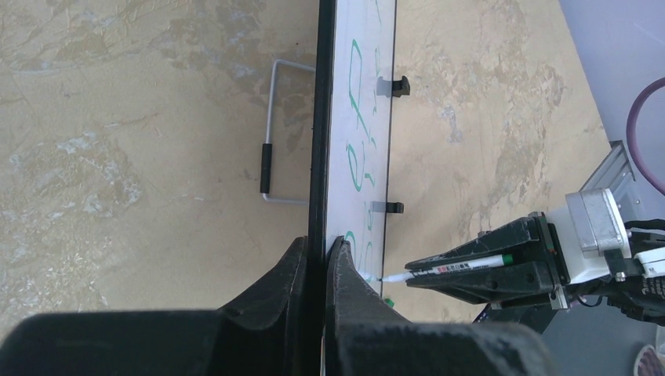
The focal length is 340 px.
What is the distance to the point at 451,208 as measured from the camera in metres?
0.48

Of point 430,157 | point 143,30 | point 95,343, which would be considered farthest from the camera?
point 430,157

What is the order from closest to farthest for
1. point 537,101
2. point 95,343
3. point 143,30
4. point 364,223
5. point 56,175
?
point 95,343 → point 364,223 → point 56,175 → point 143,30 → point 537,101

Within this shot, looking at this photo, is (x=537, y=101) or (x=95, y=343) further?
(x=537, y=101)

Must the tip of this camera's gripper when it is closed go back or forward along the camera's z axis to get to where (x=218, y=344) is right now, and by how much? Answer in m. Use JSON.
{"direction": "back", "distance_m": 0.111}

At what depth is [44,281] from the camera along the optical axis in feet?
0.92

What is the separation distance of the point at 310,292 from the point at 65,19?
13.15 inches

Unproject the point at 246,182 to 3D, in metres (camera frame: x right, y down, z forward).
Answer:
(-0.096, -0.009, 0.353)

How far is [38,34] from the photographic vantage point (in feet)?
0.91

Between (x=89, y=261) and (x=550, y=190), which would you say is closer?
(x=89, y=261)

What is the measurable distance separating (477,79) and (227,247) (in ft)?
1.39

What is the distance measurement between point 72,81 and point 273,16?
200 millimetres

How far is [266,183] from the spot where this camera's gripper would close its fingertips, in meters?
0.23

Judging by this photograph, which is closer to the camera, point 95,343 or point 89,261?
point 95,343

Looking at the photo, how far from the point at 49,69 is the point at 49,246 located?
14.9 cm

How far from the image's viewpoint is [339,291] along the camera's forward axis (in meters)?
0.09

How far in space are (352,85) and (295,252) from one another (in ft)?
0.27

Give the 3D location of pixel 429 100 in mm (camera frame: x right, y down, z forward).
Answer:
(125, -124, 460)

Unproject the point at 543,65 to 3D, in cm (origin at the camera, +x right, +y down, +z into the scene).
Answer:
(35.2, -21.5, 57.1)

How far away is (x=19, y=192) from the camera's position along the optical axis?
0.27m

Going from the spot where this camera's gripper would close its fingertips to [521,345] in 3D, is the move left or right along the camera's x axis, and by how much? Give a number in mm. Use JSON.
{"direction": "right", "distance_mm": 26}

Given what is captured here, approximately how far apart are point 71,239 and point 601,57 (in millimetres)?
832

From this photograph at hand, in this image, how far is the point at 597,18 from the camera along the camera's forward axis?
22.73 inches

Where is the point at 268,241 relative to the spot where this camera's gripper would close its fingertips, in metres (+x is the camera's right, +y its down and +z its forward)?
(-0.067, 0.030, 0.216)

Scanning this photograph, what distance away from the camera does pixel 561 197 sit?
0.60 metres

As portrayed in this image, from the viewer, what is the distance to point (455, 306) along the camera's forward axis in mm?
486

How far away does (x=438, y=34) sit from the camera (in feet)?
1.53
